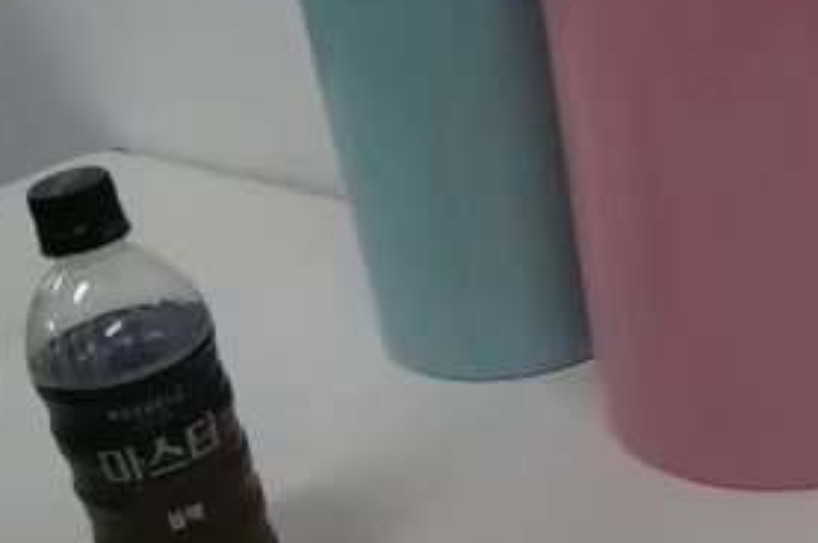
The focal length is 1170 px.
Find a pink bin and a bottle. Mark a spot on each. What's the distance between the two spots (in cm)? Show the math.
Pink bin: pixel (772, 163), depth ≈ 40.4 cm
Bottle: pixel (160, 429), depth ≈ 40.9 cm
Gap across the image ≈ 23.3 cm
Depth gap = 40.9 - 40.4 = 0.5 cm
Total distance = √(gap across the image² + depth gap²) = √(23.3² + 0.5²) = 23.3 cm
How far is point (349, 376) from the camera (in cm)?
62.8
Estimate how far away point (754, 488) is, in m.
0.473
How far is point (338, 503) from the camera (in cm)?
52.3
